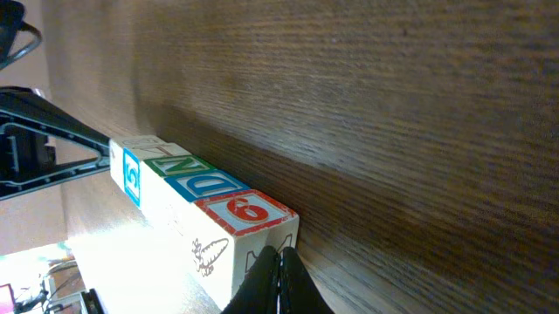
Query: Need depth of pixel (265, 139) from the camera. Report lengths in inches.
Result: 4.7
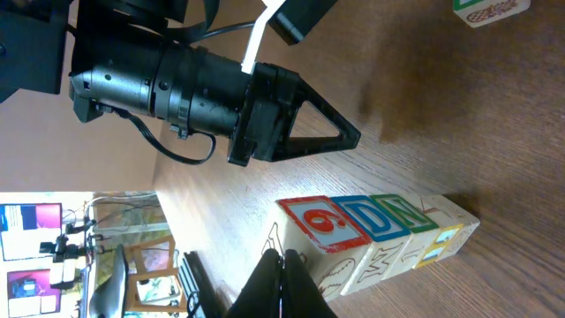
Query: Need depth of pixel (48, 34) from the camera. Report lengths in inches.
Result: 5.6
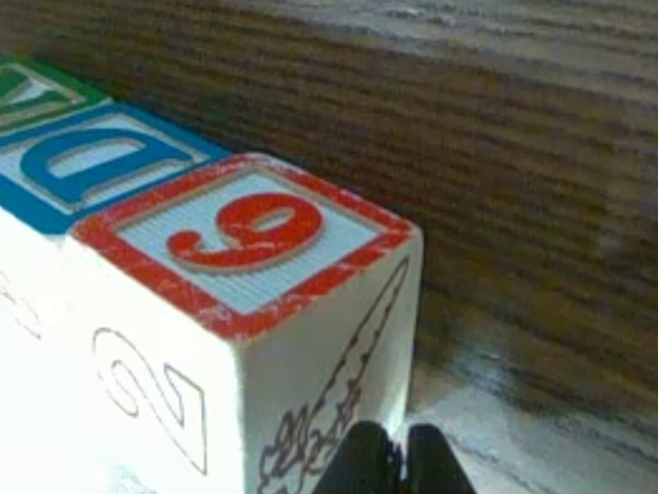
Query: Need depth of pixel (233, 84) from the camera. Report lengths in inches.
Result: 4.4
